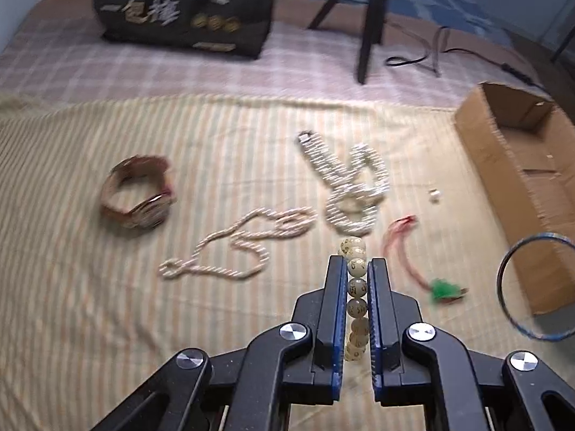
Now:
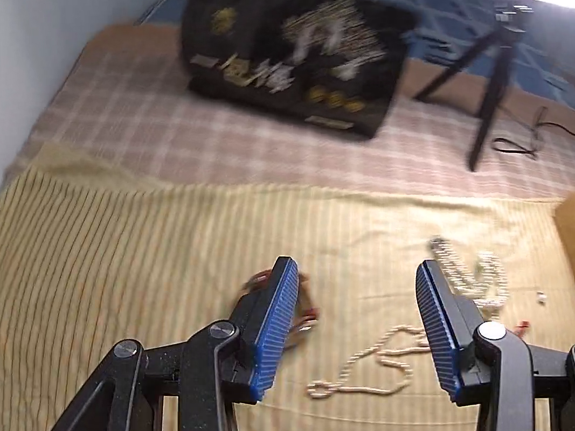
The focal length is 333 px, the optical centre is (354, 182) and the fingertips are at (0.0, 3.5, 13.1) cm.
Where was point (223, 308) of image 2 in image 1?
[97, 196]
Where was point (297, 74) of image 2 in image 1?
[183, 6]
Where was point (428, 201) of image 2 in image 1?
[300, 102]
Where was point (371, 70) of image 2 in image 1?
out of view
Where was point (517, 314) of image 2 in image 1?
[402, 210]
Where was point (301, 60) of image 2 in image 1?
out of view
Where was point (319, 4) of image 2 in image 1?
out of view
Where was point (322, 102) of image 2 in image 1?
[204, 27]
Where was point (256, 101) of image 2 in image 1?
[153, 37]
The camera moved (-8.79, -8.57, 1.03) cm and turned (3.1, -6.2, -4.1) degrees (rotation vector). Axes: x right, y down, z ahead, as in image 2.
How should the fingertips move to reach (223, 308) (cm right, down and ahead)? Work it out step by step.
Same point in image 1: (97, 196)
Lens distortion: too large to triangulate
Depth ≈ 22.5 cm
Right of the camera ≈ -9.9 cm
Down from the camera ≈ 9.5 cm
From the fingertips = (right, down, depth) - fingertips = (-9.9, 9.5, 22.5) - (0.0, 3.5, 13.1) = (-9.9, 6.0, 9.4) cm
Is that point where the fingertips would close? no
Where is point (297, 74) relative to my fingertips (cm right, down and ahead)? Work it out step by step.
Same point in image 1: (183, 6)
Lens distortion: too large to triangulate
Depth ≈ 31.8 cm
Right of the camera ≈ -5.7 cm
Down from the camera ≈ -10.9 cm
From the fingertips = (right, down, depth) - fingertips = (-5.7, -10.9, 31.8) - (0.0, 3.5, 13.1) = (-5.7, -14.4, 18.7) cm
Is that point where the fingertips would close? no
